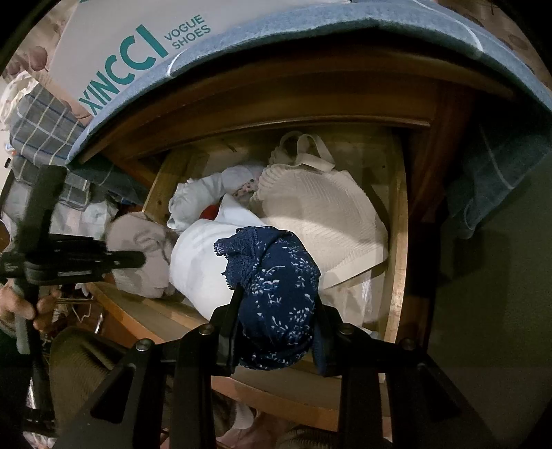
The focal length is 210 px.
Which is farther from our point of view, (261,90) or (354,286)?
(354,286)

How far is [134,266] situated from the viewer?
199 millimetres

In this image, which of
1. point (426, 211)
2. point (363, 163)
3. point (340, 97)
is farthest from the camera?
point (363, 163)

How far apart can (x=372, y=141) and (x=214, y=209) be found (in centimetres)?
23.7

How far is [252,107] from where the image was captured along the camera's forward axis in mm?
134

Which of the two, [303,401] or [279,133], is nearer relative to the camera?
[303,401]

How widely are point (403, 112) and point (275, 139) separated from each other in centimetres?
24.0

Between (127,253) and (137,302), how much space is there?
0.071 meters

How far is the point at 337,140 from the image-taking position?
28.5 centimetres

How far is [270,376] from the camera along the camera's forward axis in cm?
12.4

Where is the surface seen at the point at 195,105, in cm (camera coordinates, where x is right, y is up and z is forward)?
(-6.3, 10.1, 13.5)

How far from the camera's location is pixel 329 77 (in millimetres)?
95

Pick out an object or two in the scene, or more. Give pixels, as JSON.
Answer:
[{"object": "shoe box", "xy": [137, 41]}]

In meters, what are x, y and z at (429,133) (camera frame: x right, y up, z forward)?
(0.113, 0.075, 0.113)

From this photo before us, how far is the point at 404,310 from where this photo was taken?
380 mm

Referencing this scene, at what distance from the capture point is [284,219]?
0.651 feet

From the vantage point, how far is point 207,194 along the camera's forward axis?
0.985ft

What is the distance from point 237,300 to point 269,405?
6.9cm
